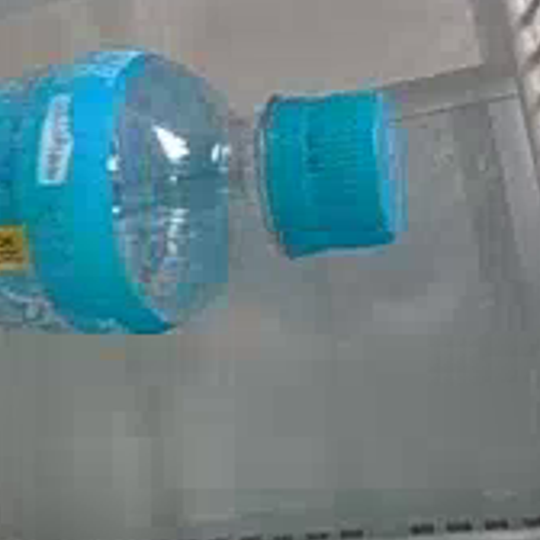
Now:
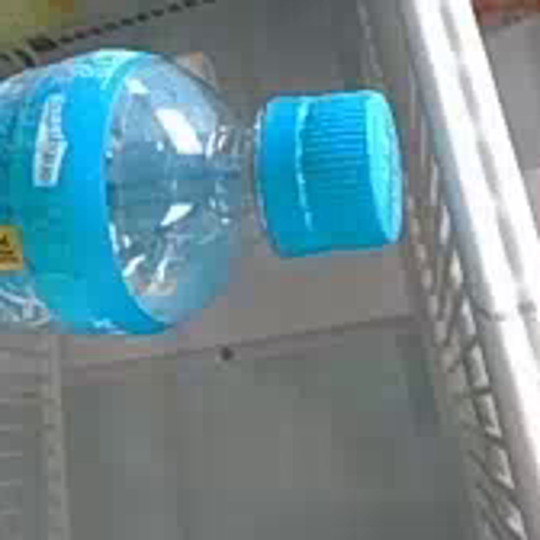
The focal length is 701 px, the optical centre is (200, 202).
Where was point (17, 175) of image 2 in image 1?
moved
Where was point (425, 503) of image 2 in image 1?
[496, 341]
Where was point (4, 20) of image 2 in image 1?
out of view
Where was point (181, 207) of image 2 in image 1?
moved
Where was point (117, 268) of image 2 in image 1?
moved
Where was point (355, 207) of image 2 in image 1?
moved
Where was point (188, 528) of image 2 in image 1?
[150, 386]
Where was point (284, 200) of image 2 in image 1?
moved
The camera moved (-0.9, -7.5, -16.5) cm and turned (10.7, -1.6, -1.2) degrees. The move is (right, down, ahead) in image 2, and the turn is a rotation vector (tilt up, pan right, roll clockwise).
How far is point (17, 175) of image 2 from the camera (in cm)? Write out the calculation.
In image 1: it moved, so can't triangulate
Depth by eye ≈ 11.2 cm
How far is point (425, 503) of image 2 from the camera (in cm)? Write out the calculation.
In image 1: (496, 341)
Lens distortion: small
Without the rotation = (496, 341) rotated by (-10.7, 1.6, 1.2) degrees = (533, 494)
Disparity in x = 533 − 425 = 108 px
Pixels from centre = 533 − 200 = 333 px
Depth = (focal length × move right − pixels from centre × move ahead) ÷ disparity = (701 × (-0.9) − 333 × (-16.5)) ÷ 108 = (-630.9 − (-5494.5)) ÷ 108 = 4863.6 ÷ 108 = 45.0 cm
